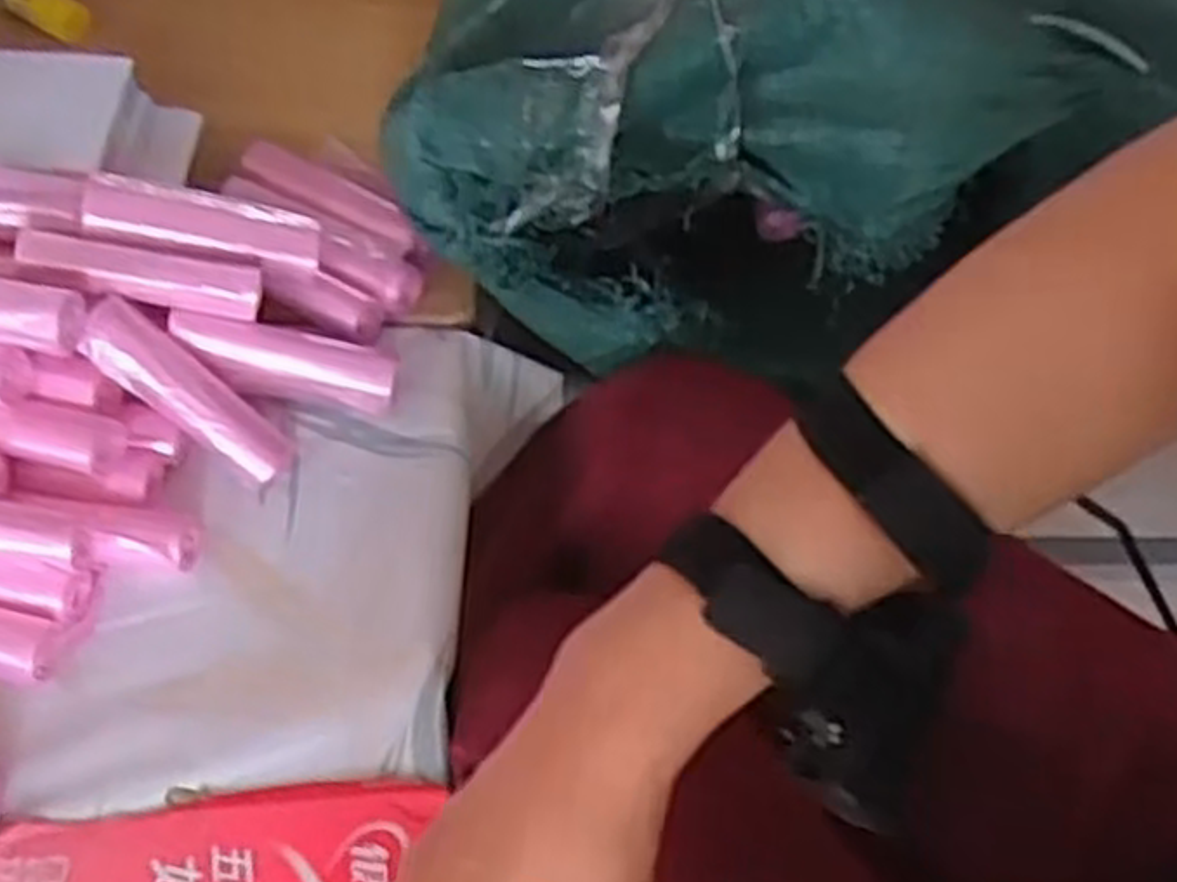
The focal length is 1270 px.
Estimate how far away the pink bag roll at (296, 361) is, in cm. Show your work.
Edges: (169, 331), (396, 367)
Physical span ≈ 11.9 cm
Span in the image = √((396 − 169)² + (367 − 331)²) = 230 px
Depth = focal length × physical span ÷ span in the image = 1270 × 11.9 ÷ 230 = 65.7 cm
